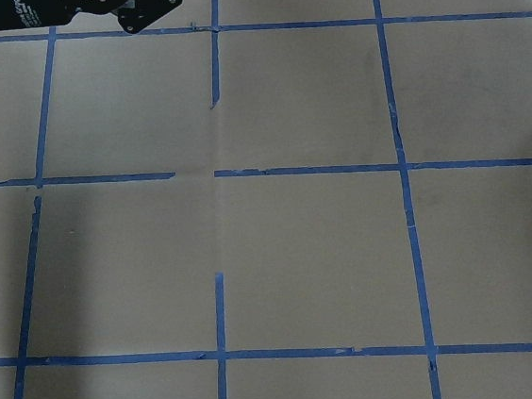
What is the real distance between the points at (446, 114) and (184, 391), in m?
0.509
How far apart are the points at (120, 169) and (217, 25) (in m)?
0.270
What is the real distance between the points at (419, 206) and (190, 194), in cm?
29.7
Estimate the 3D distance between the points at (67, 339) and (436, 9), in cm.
70.0
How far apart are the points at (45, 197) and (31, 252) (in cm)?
7.8
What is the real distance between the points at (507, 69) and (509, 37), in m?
0.052
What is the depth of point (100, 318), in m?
0.810
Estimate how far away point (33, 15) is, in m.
0.469
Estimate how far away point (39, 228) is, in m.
0.864
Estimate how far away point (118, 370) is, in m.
0.785
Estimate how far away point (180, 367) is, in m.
0.781
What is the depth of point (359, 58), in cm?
94.6
